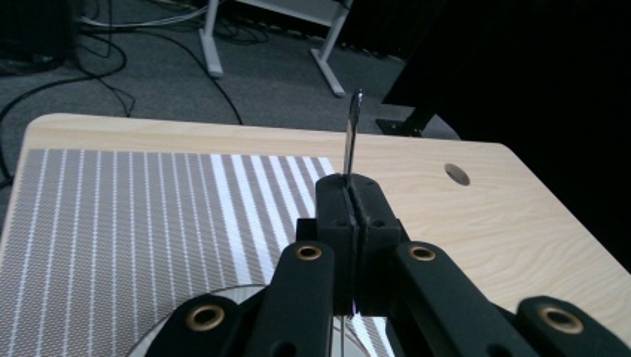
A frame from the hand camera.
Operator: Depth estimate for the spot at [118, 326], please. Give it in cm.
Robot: 21.9
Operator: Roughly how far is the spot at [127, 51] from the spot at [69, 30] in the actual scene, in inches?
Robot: 13.1
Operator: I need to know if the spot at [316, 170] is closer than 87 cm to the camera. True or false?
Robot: true
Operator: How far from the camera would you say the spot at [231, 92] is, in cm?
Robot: 157.9
